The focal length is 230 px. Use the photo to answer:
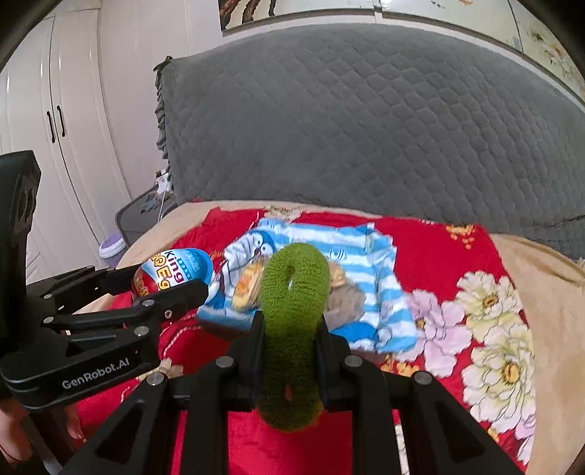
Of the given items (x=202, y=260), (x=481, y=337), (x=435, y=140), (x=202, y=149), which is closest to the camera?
(x=202, y=260)

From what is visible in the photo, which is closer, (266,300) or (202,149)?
(266,300)

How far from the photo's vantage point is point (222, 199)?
79.5cm

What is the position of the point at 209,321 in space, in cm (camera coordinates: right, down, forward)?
(-13.0, 12.8, 32.4)

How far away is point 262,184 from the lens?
0.722 metres

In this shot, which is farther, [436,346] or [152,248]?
[152,248]

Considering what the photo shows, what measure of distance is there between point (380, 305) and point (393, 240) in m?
0.211

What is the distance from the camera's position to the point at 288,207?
0.668 metres

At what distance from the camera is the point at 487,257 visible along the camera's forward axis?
1.207ft

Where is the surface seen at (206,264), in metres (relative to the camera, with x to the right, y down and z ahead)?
(-0.061, 0.019, 0.155)

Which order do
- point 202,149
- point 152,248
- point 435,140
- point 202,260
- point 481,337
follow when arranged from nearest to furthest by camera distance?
point 202,260
point 481,337
point 435,140
point 152,248
point 202,149

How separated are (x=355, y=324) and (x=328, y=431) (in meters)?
0.166

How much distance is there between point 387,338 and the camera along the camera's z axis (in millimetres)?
253

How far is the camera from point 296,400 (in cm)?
8.1

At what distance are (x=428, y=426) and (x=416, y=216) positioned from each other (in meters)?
0.661

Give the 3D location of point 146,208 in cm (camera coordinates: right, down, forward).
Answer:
(-69.2, -15.4, 93.6)

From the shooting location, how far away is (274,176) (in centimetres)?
69.8

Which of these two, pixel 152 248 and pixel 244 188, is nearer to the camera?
pixel 152 248

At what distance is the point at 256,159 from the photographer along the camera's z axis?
2.264 feet

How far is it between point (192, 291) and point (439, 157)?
2.141ft

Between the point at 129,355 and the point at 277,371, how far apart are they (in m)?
0.064

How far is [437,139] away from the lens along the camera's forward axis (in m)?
0.493

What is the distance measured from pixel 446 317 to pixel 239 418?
13.76 inches
